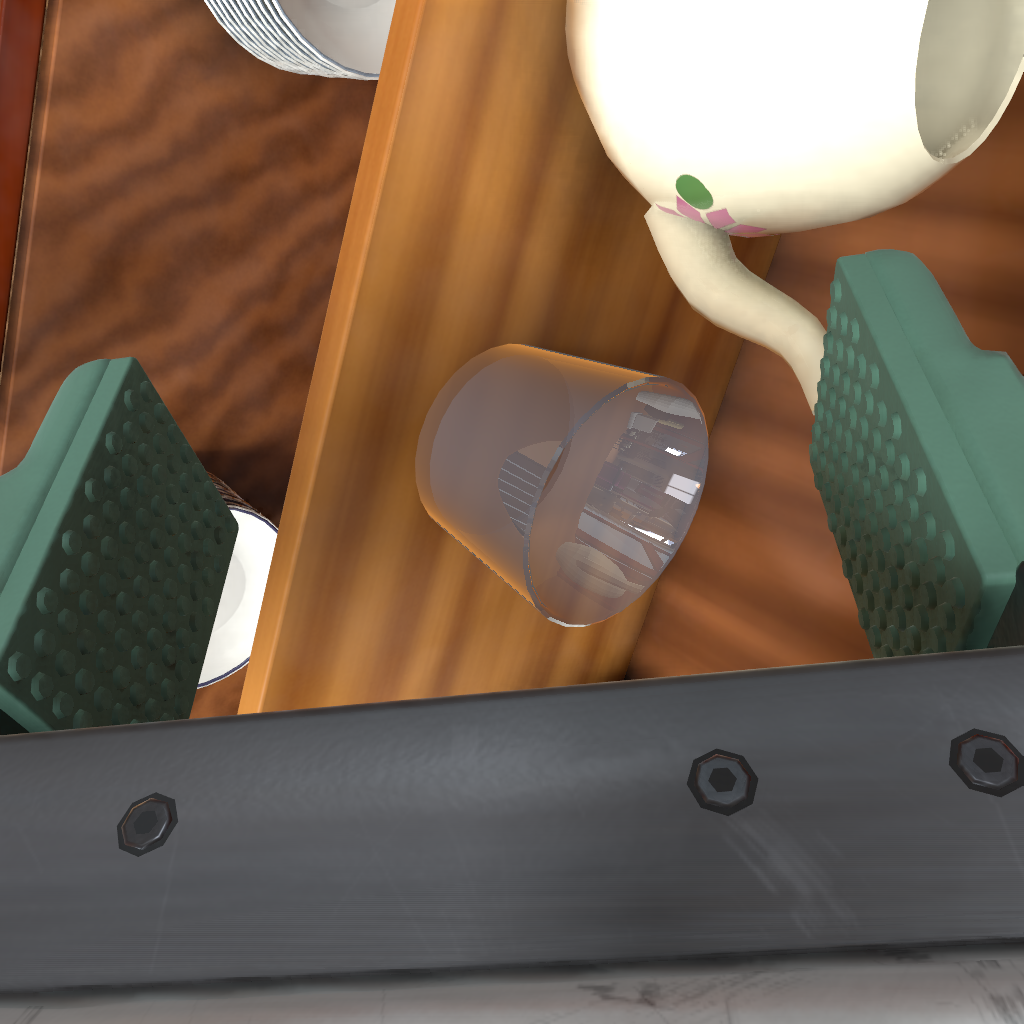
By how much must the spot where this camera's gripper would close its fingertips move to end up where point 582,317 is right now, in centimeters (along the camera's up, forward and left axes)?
(7.2, 25.9, -3.4)

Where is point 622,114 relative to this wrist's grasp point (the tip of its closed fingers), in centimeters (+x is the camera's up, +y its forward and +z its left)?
(11.5, 15.3, -3.9)

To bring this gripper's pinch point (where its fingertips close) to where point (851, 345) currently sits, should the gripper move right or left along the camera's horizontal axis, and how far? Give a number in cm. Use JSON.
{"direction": "right", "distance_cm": 4.5}

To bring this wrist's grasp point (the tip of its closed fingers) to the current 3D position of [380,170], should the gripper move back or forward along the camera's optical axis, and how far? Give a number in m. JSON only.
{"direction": "forward", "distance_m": 0.167}

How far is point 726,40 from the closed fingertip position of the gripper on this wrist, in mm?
180

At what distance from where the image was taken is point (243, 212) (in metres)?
0.598

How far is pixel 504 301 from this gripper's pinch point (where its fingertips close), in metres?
0.236

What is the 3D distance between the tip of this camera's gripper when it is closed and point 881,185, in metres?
0.204

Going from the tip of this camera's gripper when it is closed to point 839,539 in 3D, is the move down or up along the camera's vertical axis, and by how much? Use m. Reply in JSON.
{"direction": "down", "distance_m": 0.019}

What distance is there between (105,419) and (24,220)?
50.5 cm

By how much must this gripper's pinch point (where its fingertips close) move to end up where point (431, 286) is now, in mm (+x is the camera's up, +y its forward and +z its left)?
(70, 198, 28)

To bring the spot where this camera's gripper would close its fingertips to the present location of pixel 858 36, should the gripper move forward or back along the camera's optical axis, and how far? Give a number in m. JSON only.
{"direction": "forward", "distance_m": 0.106}

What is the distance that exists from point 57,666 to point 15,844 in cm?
3.4

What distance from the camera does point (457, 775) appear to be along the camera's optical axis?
6.5 cm

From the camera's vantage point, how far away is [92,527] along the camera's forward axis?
0.349 feet

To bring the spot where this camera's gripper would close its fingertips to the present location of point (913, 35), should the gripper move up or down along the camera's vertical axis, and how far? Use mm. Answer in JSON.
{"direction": "up", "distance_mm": 114}

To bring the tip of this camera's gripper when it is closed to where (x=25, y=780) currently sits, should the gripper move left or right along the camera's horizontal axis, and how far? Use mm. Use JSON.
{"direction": "left", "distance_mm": 37}

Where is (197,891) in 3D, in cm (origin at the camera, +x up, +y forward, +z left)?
(-2.7, 6.2, 2.3)

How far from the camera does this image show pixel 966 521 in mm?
81

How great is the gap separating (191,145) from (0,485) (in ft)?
1.734
